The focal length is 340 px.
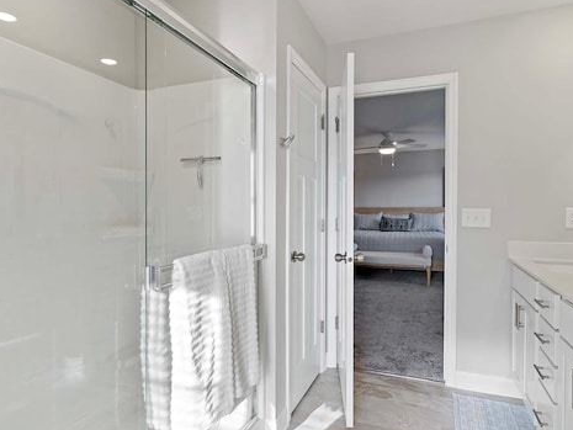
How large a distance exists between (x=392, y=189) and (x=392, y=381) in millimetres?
5540

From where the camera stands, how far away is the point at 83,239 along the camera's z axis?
1620mm

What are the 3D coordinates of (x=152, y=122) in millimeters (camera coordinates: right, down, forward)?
(-618, -428, 1595)

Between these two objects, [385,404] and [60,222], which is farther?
[385,404]

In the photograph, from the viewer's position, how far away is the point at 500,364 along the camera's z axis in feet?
7.14

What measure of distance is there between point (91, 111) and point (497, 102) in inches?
92.7

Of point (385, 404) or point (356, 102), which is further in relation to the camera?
point (356, 102)

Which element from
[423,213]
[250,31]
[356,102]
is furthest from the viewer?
[423,213]

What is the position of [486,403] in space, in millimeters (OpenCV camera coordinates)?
(1210, 1140, 2074)

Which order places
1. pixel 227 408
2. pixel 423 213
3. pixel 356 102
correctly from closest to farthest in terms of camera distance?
pixel 227 408 < pixel 356 102 < pixel 423 213

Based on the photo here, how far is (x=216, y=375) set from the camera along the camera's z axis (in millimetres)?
1365

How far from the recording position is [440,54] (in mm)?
2277

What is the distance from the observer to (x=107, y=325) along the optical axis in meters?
1.65

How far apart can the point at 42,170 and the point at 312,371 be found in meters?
1.95

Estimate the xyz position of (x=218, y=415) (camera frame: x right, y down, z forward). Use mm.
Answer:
(-268, 800, 1385)

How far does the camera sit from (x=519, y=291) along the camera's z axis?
1958 millimetres

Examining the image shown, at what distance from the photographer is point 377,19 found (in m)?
2.20

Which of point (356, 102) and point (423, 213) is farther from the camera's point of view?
point (423, 213)

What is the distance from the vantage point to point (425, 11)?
83.1 inches

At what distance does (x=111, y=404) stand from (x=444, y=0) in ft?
9.10

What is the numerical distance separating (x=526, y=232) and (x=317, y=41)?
1852 mm

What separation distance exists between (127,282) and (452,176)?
6.71 feet

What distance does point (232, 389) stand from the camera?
4.74 ft
